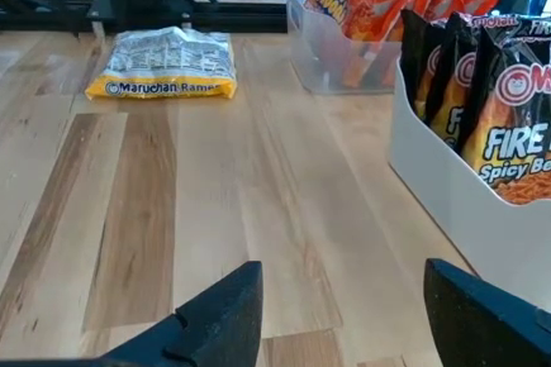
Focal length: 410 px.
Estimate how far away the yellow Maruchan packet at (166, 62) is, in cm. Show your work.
Actual size ≈ 12.0 cm
Opposite edges: (108, 62), (233, 62)
Size in the image = 233 - 108 = 125 px
Distance from the camera = focal length · actual size / size in the image = 410 · 12.0 / 125 = 39.4 cm
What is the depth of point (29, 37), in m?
0.49
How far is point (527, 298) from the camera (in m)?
0.23
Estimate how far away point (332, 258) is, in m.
0.26
